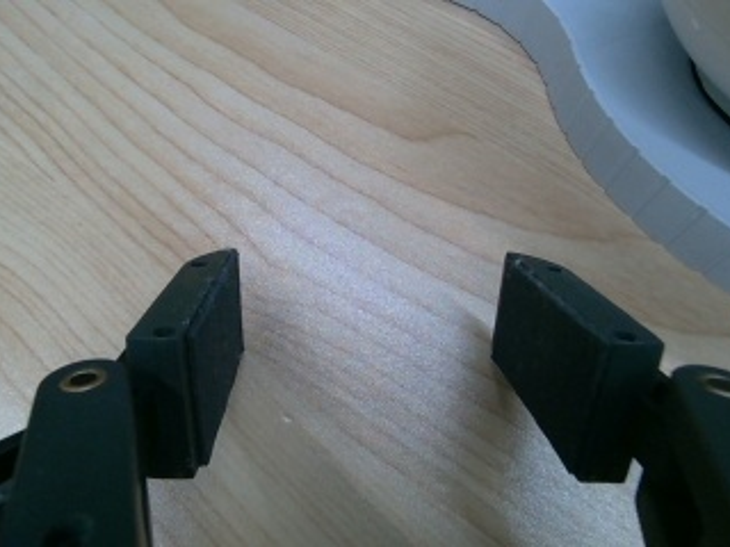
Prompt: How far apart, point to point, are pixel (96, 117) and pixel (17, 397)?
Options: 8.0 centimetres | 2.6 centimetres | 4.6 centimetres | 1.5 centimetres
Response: 8.0 centimetres

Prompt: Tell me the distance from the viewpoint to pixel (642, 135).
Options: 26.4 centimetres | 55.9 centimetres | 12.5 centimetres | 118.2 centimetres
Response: 12.5 centimetres

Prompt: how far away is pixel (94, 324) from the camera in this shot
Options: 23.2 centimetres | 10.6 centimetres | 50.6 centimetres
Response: 10.6 centimetres

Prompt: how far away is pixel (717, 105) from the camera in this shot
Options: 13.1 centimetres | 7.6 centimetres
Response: 13.1 centimetres

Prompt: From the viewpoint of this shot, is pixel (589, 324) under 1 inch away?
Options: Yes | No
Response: No

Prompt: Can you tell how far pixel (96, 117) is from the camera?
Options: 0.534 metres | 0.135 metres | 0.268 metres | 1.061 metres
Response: 0.135 metres

